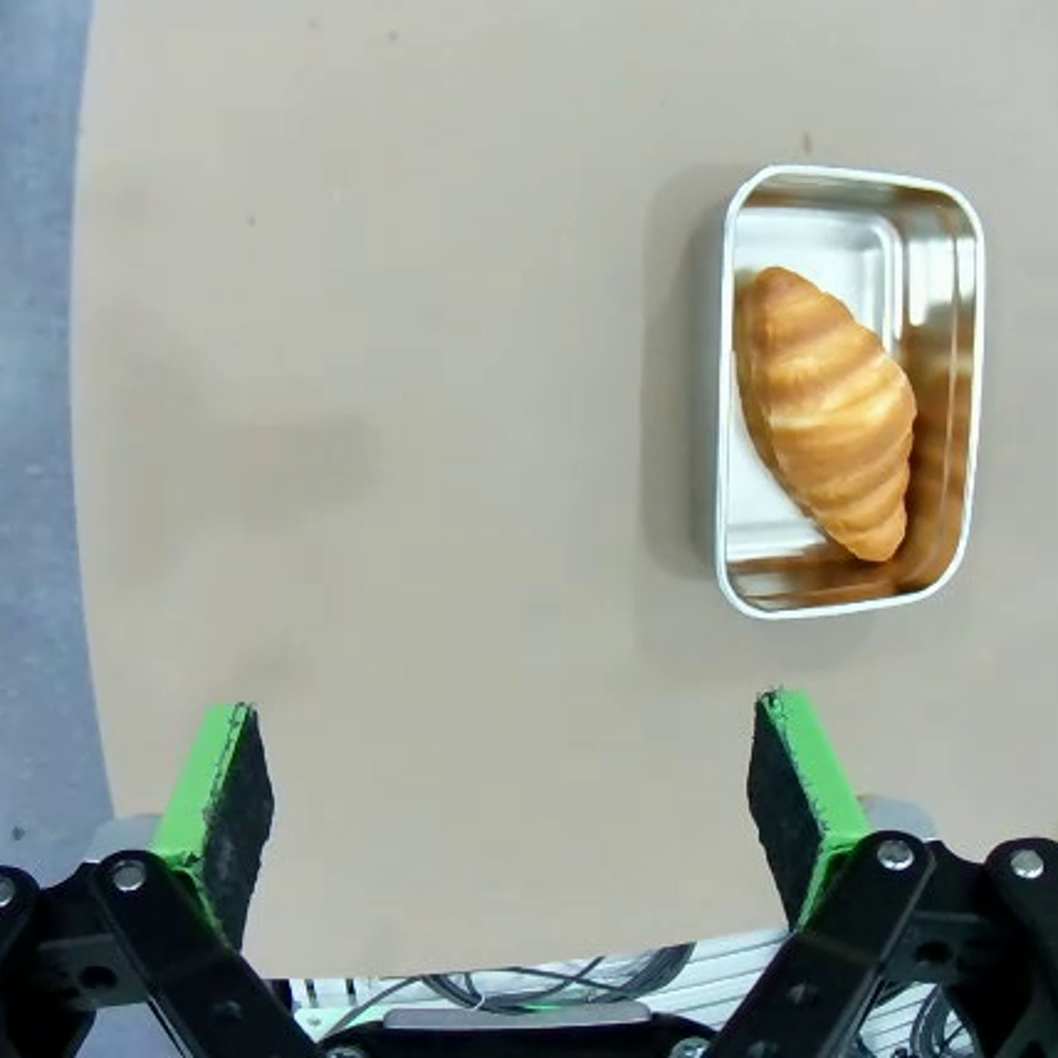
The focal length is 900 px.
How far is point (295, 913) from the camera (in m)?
0.412
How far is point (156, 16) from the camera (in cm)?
31.9
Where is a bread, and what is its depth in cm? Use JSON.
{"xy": [826, 401], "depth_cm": 36.6}
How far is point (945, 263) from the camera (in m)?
0.391
